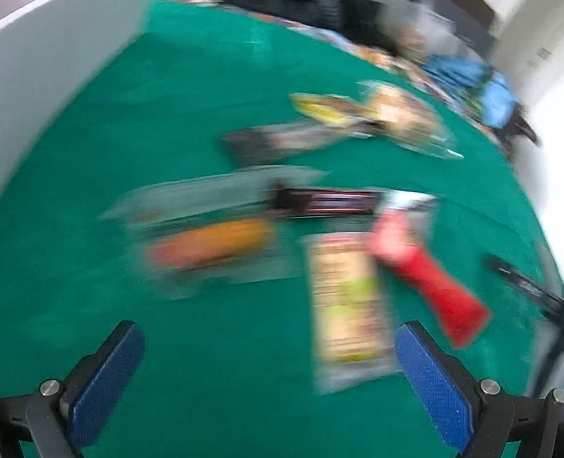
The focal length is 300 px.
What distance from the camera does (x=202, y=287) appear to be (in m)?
0.166

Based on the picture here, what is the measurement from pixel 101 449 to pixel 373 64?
26.93 inches

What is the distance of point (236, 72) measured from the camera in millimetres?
303

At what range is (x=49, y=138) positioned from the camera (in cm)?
16.9

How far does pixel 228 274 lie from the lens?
6.94 inches

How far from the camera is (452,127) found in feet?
1.769

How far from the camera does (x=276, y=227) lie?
0.208 metres

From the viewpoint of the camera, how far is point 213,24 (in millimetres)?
362

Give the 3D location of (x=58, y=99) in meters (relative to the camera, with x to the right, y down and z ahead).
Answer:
(-0.174, -0.104, 0.170)

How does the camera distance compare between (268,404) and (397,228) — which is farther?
(397,228)

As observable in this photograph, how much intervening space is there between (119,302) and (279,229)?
0.116 m

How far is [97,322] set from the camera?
0.427 ft

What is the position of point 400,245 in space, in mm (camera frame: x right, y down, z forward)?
(93, 12, 222)

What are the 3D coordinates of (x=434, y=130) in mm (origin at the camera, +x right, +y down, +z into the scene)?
(199, -129, 338)

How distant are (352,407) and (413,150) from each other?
1.060 feet

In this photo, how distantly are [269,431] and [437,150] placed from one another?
1.246ft

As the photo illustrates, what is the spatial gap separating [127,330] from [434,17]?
1540 mm

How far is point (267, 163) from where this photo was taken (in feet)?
0.758

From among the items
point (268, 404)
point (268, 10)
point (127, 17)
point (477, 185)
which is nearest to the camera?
point (268, 404)

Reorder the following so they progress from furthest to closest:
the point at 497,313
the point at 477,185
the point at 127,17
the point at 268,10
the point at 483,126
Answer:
the point at 483,126 → the point at 268,10 → the point at 477,185 → the point at 497,313 → the point at 127,17

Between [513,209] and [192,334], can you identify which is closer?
[192,334]

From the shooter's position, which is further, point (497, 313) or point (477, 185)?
point (477, 185)

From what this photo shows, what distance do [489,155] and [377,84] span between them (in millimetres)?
442
